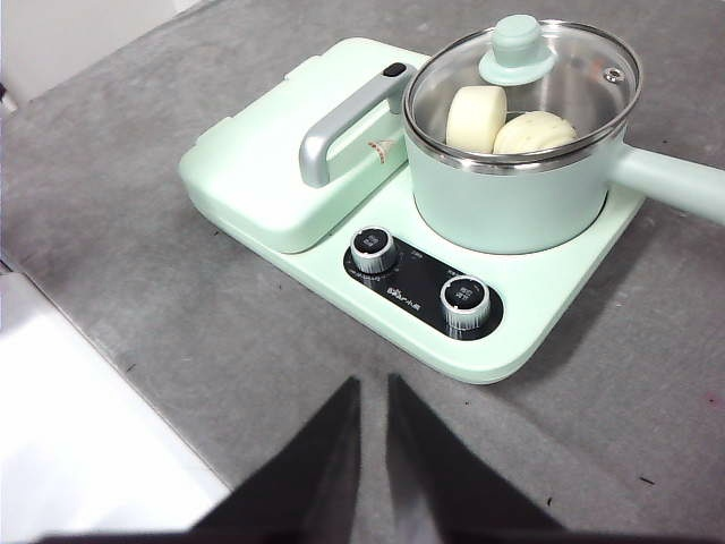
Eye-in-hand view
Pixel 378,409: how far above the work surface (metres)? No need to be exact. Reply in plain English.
Its height is 0.00 metres.
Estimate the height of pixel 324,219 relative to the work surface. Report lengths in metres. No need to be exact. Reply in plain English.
It's 0.07 metres up.
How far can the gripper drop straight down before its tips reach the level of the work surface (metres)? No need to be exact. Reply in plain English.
The drop is 0.25 metres.
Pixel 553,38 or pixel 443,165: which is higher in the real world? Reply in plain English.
Pixel 553,38 is higher.
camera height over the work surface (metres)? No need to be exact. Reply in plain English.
The camera is at 0.36 metres.
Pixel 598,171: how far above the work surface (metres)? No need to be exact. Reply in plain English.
Its height is 0.12 metres.
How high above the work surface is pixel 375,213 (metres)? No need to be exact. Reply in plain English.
It's 0.06 metres up.
